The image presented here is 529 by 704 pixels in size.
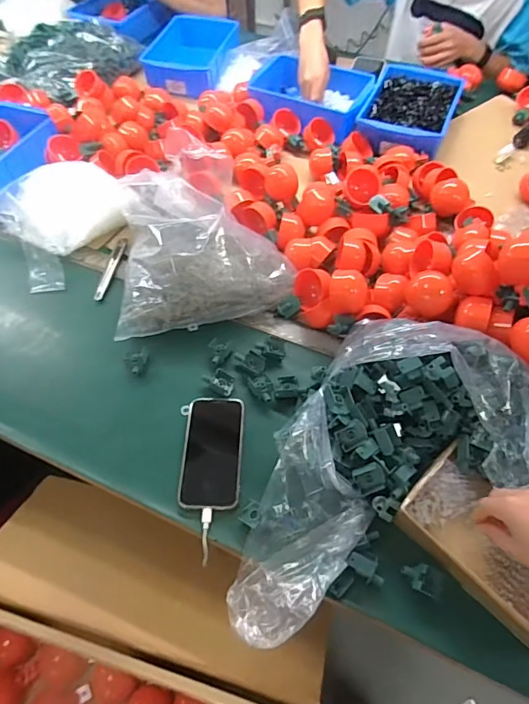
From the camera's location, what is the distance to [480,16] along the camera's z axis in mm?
1130

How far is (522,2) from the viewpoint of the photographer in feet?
3.535

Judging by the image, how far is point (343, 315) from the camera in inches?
25.50

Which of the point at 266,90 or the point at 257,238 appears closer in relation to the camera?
the point at 257,238

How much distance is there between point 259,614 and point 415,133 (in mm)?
859

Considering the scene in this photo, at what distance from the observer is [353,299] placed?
64.2 centimetres

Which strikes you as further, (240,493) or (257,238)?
(257,238)

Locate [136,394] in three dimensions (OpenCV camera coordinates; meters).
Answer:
(-0.177, 0.059, 0.638)

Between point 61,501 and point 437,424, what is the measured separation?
0.554 metres

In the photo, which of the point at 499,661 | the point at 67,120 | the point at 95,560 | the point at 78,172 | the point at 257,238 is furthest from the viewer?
the point at 67,120

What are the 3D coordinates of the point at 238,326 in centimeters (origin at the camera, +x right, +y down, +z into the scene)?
(-4.0, -3.9, 71.2)

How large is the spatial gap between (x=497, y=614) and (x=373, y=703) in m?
0.776

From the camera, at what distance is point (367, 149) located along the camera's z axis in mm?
931

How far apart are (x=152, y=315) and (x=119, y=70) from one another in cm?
76.9

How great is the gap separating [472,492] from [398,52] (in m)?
1.175

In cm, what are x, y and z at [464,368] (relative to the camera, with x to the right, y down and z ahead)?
(21.9, 1.9, 50.5)

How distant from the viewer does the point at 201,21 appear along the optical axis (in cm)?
114.5

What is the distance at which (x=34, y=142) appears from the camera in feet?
2.944

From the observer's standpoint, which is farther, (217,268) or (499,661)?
(217,268)

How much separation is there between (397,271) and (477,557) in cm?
40.9

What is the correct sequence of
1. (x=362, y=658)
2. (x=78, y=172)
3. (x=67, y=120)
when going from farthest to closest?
(x=362, y=658) > (x=67, y=120) > (x=78, y=172)

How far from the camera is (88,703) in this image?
0.623 m

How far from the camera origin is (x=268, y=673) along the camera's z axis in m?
0.527
